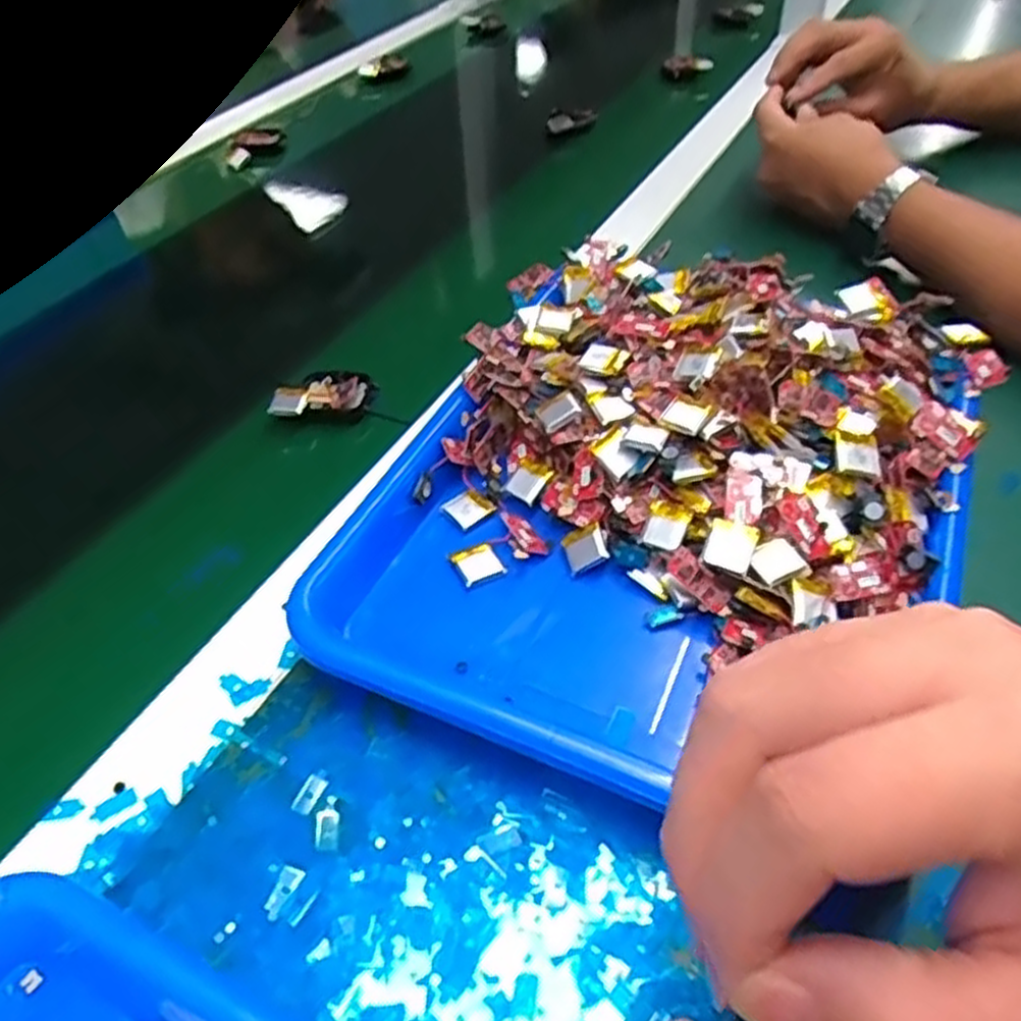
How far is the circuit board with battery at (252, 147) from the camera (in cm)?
75.2
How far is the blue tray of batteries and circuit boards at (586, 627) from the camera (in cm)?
38.5
